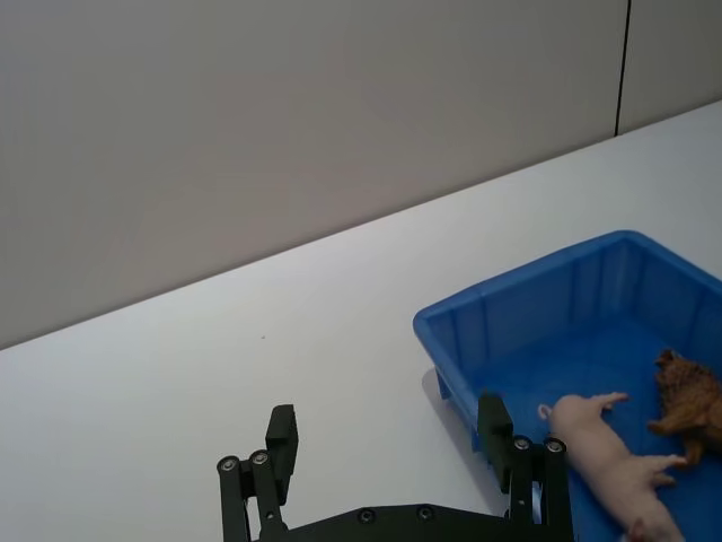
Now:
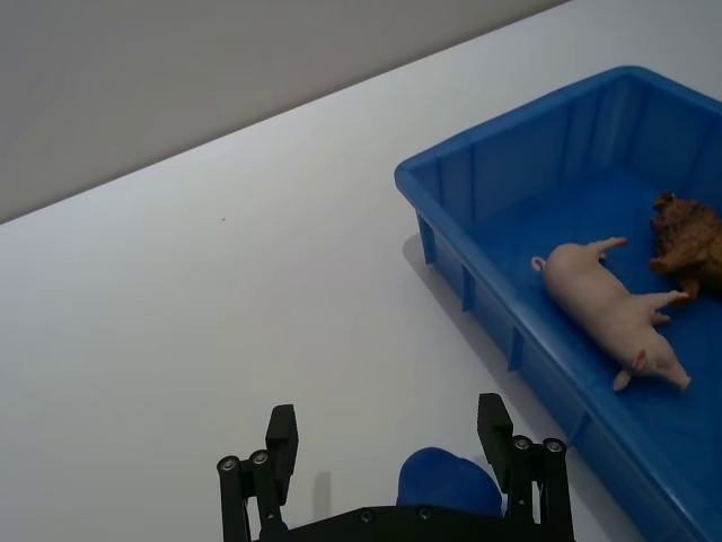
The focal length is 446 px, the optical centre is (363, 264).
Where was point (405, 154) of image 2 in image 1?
[429, 285]
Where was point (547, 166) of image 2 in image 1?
[556, 313]
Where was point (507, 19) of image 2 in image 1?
[528, 160]
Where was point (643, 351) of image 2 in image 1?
[640, 519]
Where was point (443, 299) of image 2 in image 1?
[456, 437]
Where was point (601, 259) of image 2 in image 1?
[607, 410]
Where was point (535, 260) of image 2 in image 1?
[541, 408]
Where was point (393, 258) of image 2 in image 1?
[411, 389]
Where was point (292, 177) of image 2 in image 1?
[326, 301]
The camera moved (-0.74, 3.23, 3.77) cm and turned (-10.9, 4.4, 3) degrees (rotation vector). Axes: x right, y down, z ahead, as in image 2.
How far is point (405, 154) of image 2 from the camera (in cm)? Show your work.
Match in image 1: (429, 285)
Lens distortion: small
With the camera's turn undone = (429, 285) rotated by (10.9, -4.4, -3) degrees = (393, 197)
Parallax in y = 197 - 154 = 43 px
Pixels from centre = 197 - 264 = -67 px
Depth = (focal length · move down - pixels from centre · move ahead) / parallax = (446 · 3.23 - (-67) · 3.77) / 43 = (1440.58 - (-252.59)) / 43 = 1693.17 / 43 = 39.4 cm
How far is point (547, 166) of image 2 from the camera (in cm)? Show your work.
Match in image 1: (556, 313)
Lens distortion: small
With the camera's turn undone = (556, 313) rotated by (10.9, -4.4, -3) degrees = (516, 219)
Parallax in y = 219 - 166 = 53 px
Pixels from centre = 219 - 264 = -45 px
Depth = (focal length · move down - pixels from centre · move ahead) / parallax = (446 · 3.23 - (-45) · 3.77) / 53 = (1440.58 - (-169.65)) / 53 = 1610.23 / 53 = 30.4 cm
